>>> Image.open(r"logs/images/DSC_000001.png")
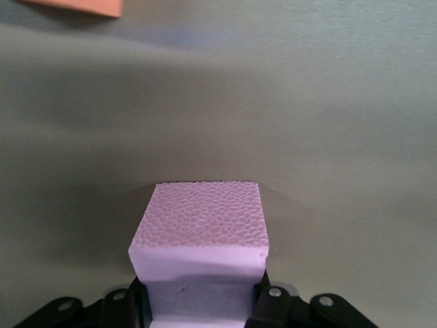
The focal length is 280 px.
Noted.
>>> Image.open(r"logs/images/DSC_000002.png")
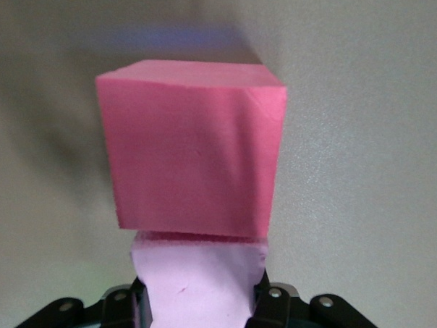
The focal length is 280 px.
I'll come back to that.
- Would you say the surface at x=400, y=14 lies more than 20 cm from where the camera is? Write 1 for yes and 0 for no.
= 0
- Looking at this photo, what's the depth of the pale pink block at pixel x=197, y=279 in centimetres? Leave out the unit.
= 12.0
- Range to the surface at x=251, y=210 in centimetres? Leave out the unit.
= 10.4
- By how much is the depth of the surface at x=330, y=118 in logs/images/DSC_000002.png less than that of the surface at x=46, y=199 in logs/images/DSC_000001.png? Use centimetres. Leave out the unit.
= 2.4
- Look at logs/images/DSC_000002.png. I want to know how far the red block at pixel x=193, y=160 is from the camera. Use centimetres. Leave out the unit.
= 9.8
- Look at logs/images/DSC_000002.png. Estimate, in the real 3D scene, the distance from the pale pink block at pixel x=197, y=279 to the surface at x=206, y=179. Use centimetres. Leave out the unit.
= 4.8
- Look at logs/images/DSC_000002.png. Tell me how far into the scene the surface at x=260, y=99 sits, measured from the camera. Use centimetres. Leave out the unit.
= 8.8
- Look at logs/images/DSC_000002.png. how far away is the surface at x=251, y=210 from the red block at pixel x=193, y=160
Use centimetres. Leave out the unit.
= 2.9
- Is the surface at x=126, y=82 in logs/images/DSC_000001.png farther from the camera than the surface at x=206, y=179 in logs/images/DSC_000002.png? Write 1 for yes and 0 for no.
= 1
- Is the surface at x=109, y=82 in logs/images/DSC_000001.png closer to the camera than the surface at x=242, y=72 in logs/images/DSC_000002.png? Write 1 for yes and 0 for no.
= 0
